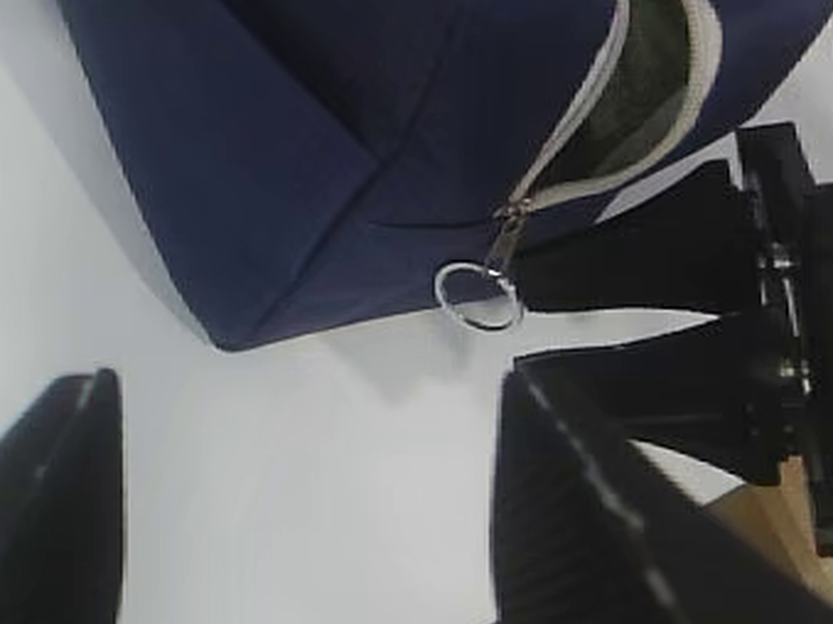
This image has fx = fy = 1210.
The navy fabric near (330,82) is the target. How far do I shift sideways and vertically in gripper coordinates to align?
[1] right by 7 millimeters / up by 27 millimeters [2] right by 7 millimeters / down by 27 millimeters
2
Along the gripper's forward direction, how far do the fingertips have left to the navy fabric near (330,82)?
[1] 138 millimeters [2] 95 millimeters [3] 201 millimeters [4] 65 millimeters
3
